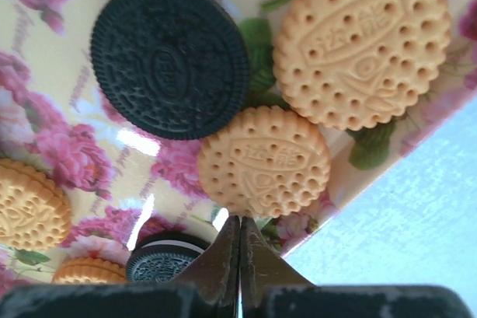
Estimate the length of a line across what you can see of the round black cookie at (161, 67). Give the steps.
True size ≈ 4.5 cm
Opposite edges: (93, 67), (248, 67)
Apparent size = 248 - 93 = 155 px
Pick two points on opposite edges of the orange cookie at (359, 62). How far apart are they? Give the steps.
True size ≈ 4.7 cm
Opposite edges: (274, 62), (443, 62)
Apparent size = 443 - 274 = 169 px
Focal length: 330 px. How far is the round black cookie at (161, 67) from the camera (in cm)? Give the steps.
Depth = focal length × true size / apparent size = 330 × 4.5 / 155 = 9.6 cm
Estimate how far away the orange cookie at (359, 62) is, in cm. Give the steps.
Depth = focal length × true size / apparent size = 330 × 4.7 / 169 = 9.2 cm
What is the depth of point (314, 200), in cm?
13.4
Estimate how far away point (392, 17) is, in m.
0.088
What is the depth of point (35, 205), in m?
0.134
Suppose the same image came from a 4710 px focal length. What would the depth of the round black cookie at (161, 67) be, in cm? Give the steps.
Depth = focal length × true size / apparent size = 4710 × 4.5 / 155 = 136.7 cm
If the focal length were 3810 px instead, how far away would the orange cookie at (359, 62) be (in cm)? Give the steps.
Depth = focal length × true size / apparent size = 3810 × 4.7 / 169 = 106.0 cm
